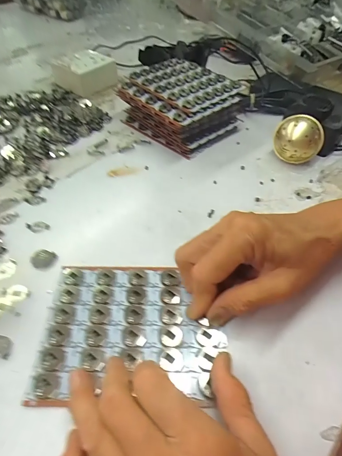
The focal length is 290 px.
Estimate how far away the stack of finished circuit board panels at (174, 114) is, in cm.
43.7
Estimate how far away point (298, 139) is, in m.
0.36
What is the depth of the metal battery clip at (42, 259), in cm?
28.4
